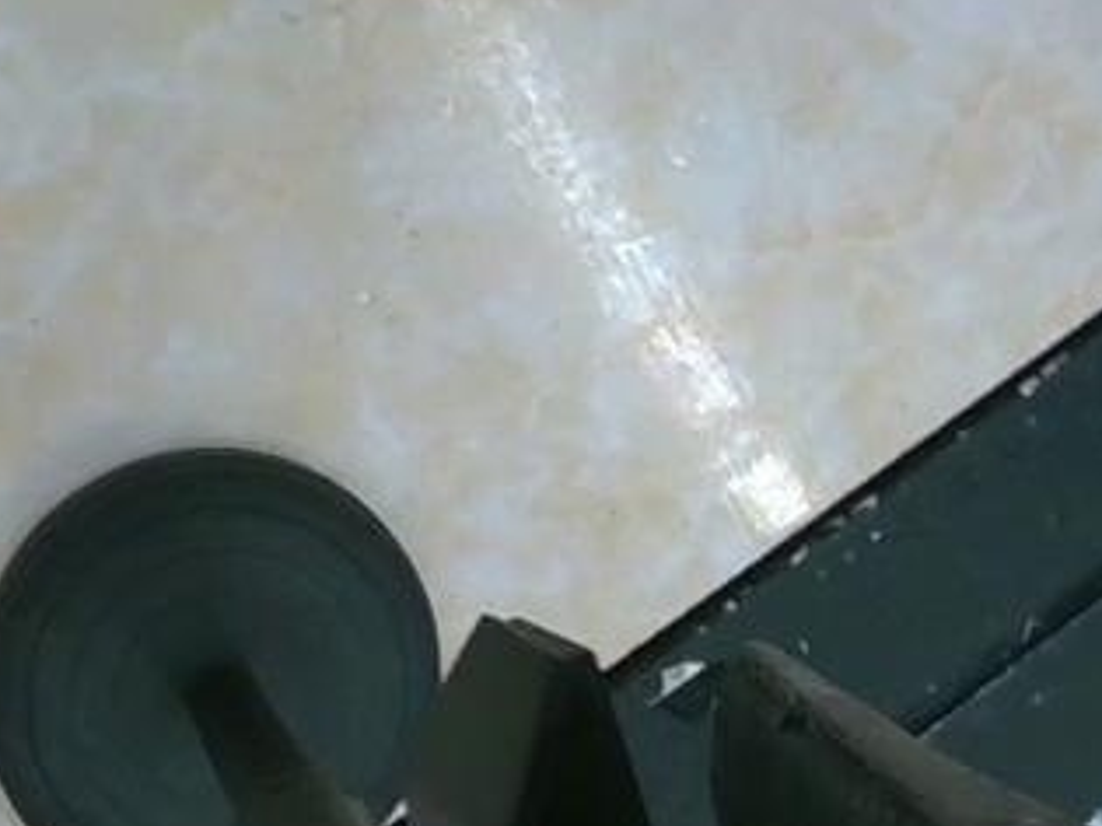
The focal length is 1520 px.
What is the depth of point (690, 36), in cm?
37.1
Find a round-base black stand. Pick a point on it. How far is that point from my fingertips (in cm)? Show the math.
Where the fingertips would meet: at (332, 684), depth: about 14.9 cm
Round-base black stand: at (211, 565), depth: about 35.0 cm
Forward = object depth - fingertip depth = 35.0 - 14.9 = 20.1 cm
Right of the fingertips: about -2.8 cm
Down from the fingertips: about -0.1 cm
Straight-line distance = sqrt(forward^2 + right^2 + down^2) = sqrt(20.1^2 + (-2.8)^2 + (-0.1)^2) = 20.3 cm
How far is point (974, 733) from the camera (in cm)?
40.4
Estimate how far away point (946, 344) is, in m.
0.396
